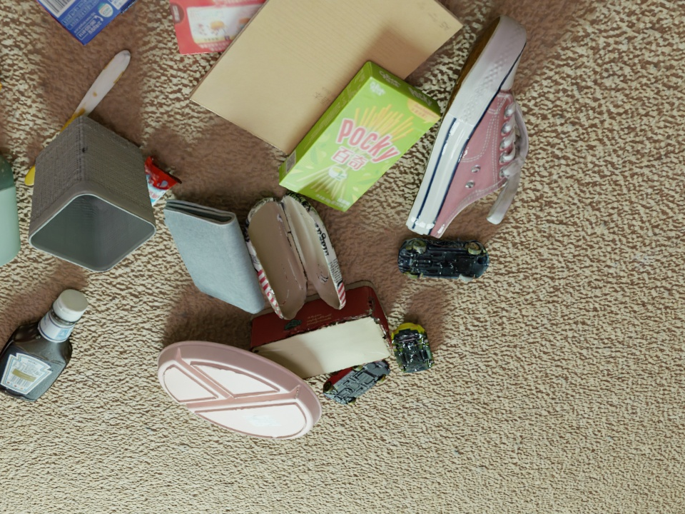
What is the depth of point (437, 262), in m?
0.744
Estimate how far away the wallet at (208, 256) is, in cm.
72.9
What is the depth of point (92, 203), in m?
0.593
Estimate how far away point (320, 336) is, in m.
0.776
